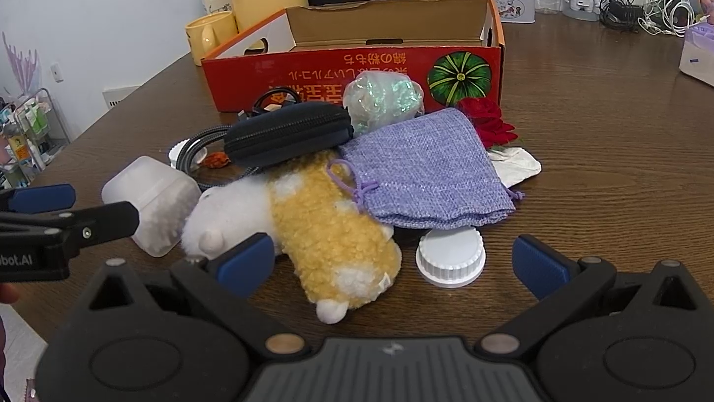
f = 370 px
If a sonar at the camera pinged, whose echo would come back last, the dark zip pouch or the red rose seen at (485, 115)?
1) the dark zip pouch
2) the red rose
-> 2) the red rose
If this picture were projected onto a translucent screen, which side would the red rose seen at (485, 115) be on for someone watching from behind it: right or left?
1) left
2) right
-> 1) left
Does `assert z(the dark zip pouch) <= z(the red rose seen at (485, 115))` pass, with z the distance along the camera's optical axis?
1) yes
2) no
-> 1) yes
If this shot were displayed mirrored, like a selfie preview, is the dark zip pouch on the right or left of the red rose seen at (485, 115)?
1) left
2) right
-> 2) right
